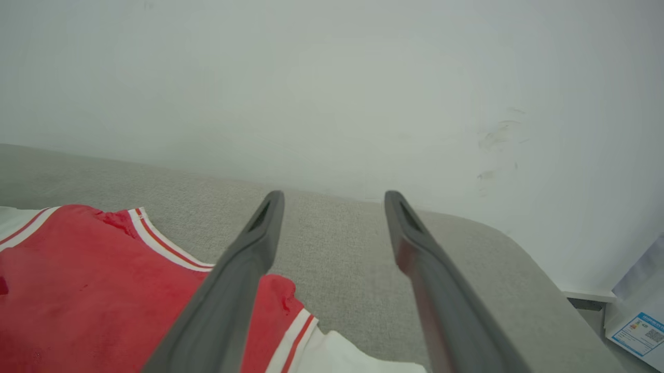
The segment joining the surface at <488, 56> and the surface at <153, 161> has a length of 78cm.
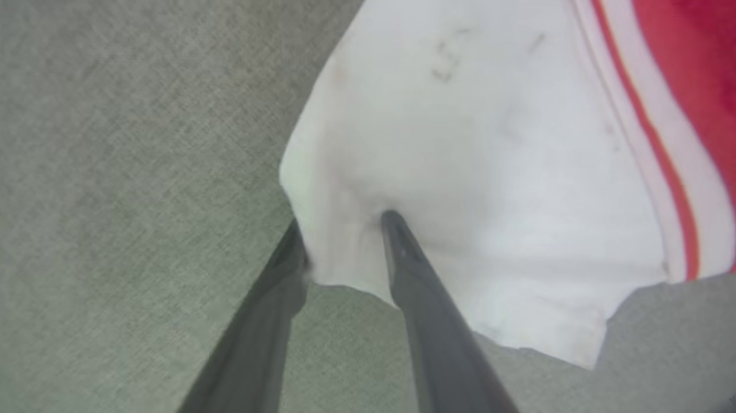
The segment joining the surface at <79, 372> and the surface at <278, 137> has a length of 14cm.
